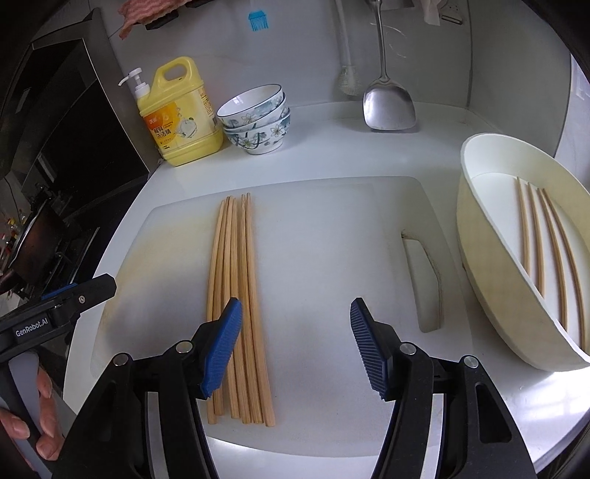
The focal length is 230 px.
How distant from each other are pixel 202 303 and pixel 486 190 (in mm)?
333

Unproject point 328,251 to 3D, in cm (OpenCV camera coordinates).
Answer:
(2.9, 0.0, 19.9)

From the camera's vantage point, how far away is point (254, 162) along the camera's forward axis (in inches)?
13.64

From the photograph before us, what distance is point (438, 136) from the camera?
0.316 meters

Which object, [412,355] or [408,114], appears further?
[408,114]

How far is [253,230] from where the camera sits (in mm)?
232

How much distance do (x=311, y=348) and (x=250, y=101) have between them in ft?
1.298

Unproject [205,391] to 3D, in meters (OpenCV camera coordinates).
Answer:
(-0.031, 0.047, 0.062)

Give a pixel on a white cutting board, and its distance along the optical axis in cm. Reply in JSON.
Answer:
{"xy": [324, 235], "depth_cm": 21.0}

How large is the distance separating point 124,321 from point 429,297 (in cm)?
30.7

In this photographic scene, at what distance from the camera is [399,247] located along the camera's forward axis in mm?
187

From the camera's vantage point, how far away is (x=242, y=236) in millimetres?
221

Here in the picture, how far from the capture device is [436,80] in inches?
11.63

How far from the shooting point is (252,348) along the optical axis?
0.156m

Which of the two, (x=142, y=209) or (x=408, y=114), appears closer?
(x=408, y=114)

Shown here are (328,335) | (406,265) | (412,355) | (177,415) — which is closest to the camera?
(177,415)

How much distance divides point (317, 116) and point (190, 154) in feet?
0.881

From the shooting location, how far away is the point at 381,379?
0.067 meters

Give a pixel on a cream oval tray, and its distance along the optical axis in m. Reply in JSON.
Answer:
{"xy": [479, 235], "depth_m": 0.122}
